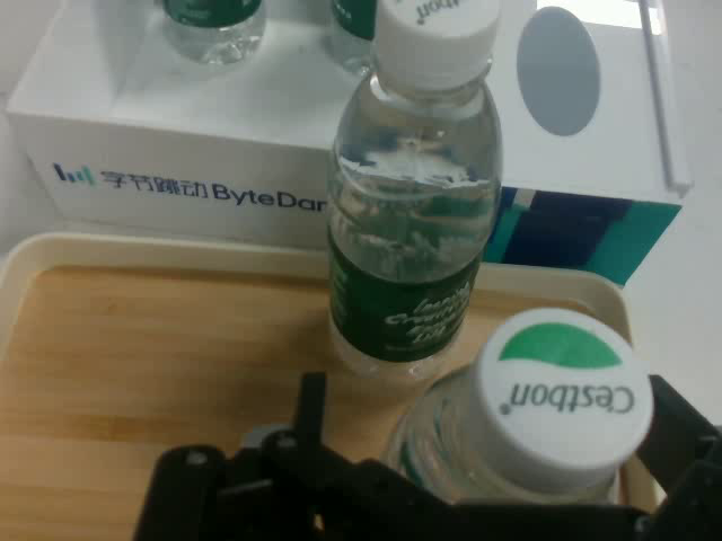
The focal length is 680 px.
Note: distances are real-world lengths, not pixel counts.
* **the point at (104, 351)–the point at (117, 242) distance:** 5.4 cm
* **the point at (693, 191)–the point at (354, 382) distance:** 22.8 cm
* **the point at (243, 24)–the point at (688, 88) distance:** 28.0 cm
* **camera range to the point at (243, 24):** 40.6 cm
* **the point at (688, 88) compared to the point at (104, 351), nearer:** the point at (104, 351)
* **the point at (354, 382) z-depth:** 32.4 cm
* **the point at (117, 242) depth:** 34.3 cm
